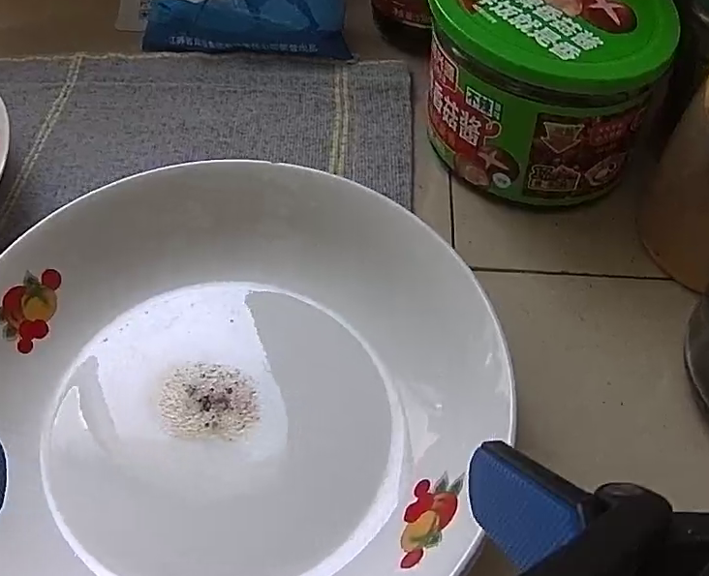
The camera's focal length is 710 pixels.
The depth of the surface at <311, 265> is 24.8 centimetres.
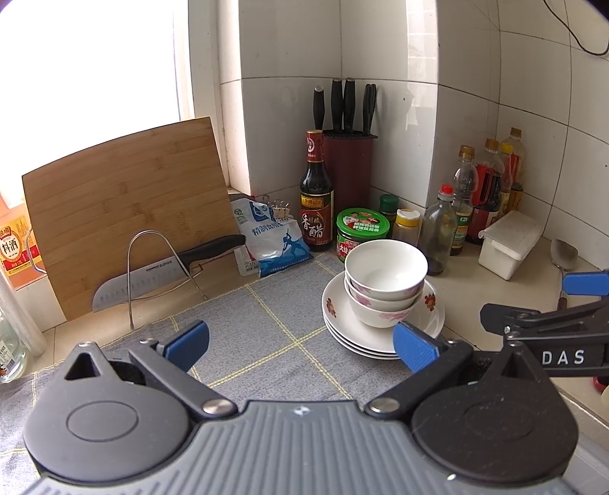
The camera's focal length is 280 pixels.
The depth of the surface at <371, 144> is 54.2 centimetres.
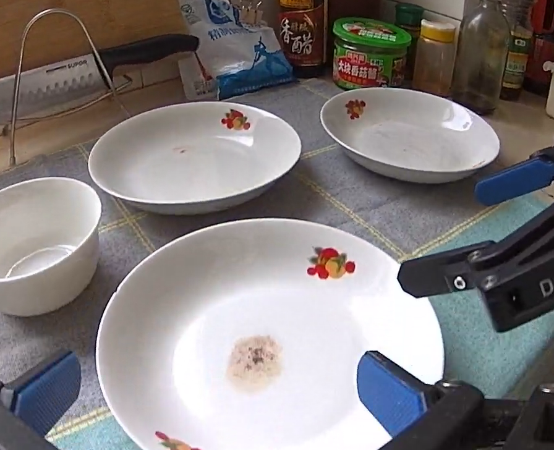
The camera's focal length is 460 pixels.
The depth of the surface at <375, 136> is 46.2 centimetres.
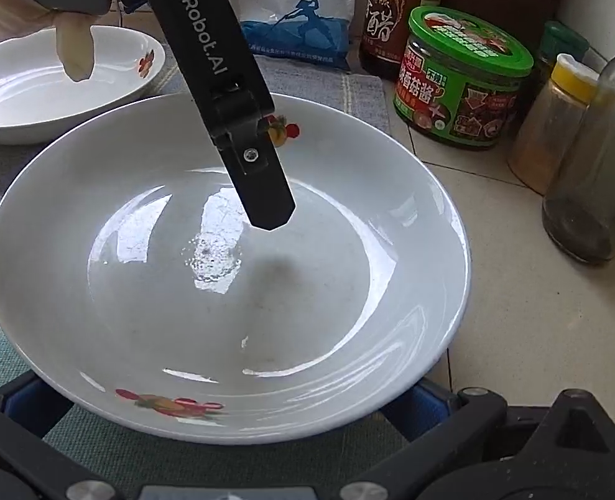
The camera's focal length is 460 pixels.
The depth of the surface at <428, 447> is 7.1 centimetres.
